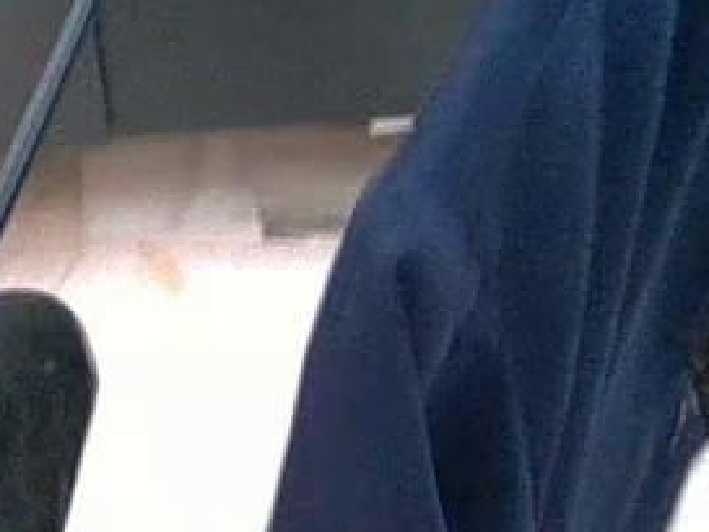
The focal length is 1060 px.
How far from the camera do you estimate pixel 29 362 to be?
0.257ft

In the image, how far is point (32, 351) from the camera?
0.263 ft

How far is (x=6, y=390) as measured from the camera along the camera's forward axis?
0.07 meters

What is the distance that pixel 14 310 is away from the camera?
0.283 ft
